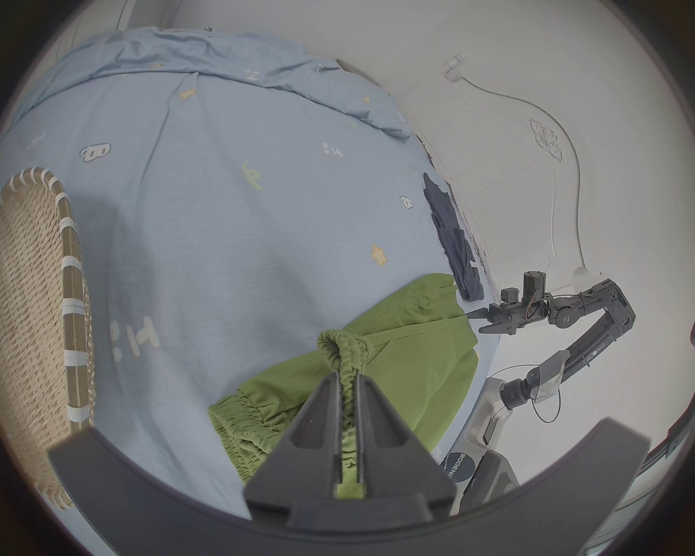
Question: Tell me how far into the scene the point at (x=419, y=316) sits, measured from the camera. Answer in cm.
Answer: 28.4 centimeters.

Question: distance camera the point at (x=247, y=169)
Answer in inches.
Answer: 8.4 inches.

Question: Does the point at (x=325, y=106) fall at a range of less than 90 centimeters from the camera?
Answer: Yes.

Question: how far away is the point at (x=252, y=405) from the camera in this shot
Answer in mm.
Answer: 113 millimeters.

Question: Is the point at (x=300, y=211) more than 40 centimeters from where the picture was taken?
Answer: No.

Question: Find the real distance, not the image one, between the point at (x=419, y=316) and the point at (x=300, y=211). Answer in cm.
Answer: 23.8 centimeters.

